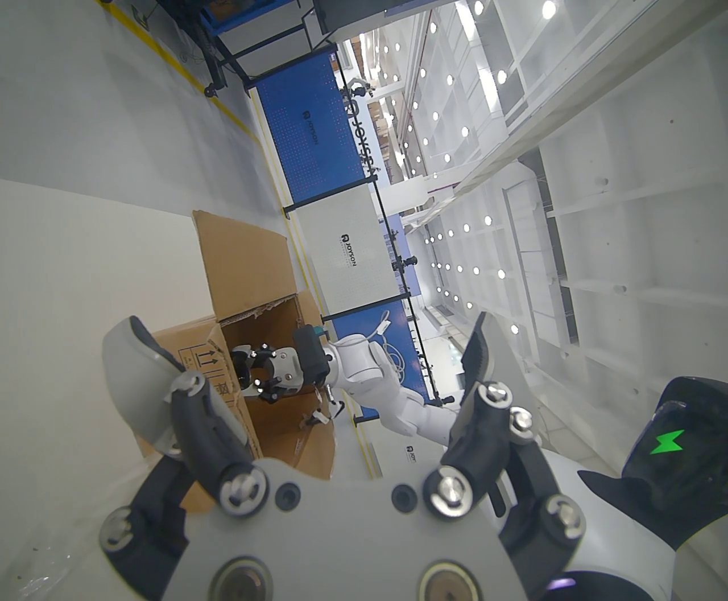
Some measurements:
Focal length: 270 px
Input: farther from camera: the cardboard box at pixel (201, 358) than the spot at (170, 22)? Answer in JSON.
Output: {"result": false}
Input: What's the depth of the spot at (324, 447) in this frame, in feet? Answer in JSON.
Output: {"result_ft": 1.7}
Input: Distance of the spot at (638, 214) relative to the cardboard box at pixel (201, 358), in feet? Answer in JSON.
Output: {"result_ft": 17.0}
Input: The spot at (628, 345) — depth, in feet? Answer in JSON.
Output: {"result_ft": 12.9}
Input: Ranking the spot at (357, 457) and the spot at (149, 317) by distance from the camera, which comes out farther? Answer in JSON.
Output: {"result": "spot at (357, 457)"}
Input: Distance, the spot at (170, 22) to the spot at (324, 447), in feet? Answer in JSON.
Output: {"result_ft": 9.8}
